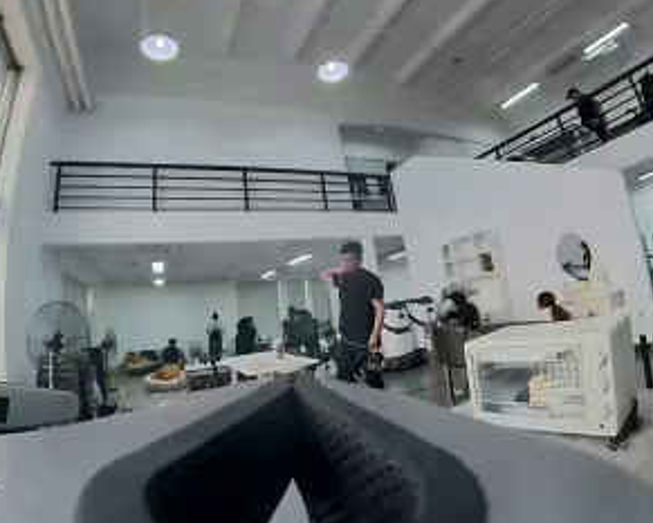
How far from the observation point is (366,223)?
20.567 ft

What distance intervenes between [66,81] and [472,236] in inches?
255.93

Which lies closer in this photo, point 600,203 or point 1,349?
point 1,349

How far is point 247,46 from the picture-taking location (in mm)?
5431

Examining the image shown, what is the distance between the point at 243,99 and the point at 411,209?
3.74m

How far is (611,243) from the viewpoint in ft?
10.84

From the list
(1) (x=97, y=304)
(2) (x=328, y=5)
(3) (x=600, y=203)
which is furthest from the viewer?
(1) (x=97, y=304)

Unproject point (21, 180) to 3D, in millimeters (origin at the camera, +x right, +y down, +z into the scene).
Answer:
(-3576, -841, 3002)

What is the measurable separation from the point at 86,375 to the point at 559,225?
5957mm

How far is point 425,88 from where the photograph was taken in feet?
24.78

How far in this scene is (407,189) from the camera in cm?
626.0

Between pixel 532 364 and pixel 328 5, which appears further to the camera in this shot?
pixel 328 5

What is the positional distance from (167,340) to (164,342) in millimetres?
75

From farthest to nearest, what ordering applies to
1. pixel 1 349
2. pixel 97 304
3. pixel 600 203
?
pixel 97 304 → pixel 600 203 → pixel 1 349

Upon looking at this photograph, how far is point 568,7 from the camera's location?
4904 millimetres

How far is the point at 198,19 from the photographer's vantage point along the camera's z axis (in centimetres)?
446.5

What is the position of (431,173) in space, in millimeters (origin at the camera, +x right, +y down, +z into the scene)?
(1863, -1494, 5683)

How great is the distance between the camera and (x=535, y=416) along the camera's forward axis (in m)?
0.82

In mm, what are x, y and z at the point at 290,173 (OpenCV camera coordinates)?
(-632, -1550, 5834)

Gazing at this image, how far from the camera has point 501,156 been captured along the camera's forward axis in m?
6.21

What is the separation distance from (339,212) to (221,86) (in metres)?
3.21

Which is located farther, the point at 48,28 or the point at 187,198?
the point at 187,198

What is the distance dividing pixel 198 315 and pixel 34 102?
5883 mm
